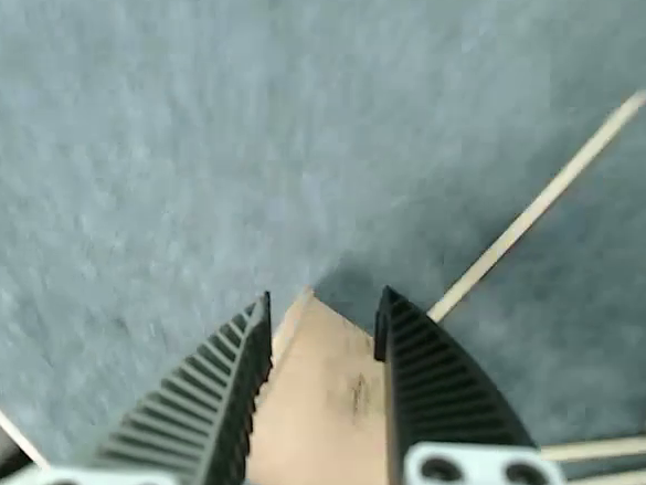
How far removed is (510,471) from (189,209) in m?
0.144

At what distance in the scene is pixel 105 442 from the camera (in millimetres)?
84

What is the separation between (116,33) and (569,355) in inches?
8.02

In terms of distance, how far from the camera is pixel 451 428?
0.283 ft

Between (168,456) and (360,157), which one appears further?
(360,157)

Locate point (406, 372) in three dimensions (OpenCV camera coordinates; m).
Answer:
(0.017, 0.026, 0.100)

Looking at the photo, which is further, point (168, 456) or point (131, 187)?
point (131, 187)

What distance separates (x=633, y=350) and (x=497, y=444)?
0.483ft

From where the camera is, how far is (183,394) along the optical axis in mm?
96

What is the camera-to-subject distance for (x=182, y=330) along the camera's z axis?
0.653ft

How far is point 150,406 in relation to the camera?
0.299 ft

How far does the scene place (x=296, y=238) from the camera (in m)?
0.188

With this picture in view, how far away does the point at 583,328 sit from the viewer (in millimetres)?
195

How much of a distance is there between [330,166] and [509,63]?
6.8 centimetres

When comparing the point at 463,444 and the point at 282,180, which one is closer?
the point at 463,444

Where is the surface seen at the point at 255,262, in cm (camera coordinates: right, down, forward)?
(-2.6, 0.8, 19.1)

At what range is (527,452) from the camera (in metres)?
0.076

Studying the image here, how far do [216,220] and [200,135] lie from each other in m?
0.031

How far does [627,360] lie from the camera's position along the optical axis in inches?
7.81

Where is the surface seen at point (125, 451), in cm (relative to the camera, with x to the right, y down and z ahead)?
(-3.2, 3.4, 8.2)

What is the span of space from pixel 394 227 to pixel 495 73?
0.062 metres
